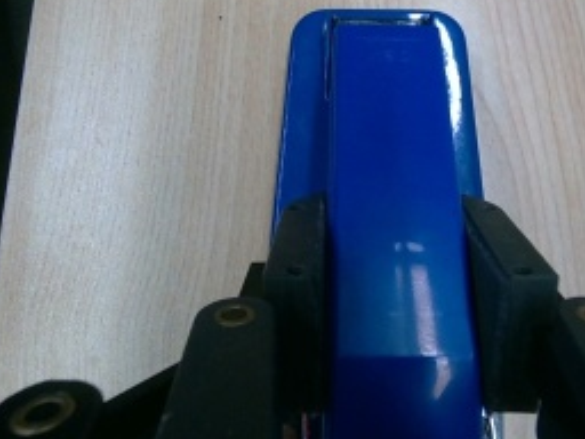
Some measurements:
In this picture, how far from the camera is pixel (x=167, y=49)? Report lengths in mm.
150 mm.
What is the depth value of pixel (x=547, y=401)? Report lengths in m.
0.068 m.
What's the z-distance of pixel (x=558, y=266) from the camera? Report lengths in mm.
126 mm.
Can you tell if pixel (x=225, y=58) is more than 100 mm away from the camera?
Yep.
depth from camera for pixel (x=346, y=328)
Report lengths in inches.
3.2 in.
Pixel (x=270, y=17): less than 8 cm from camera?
Nope.
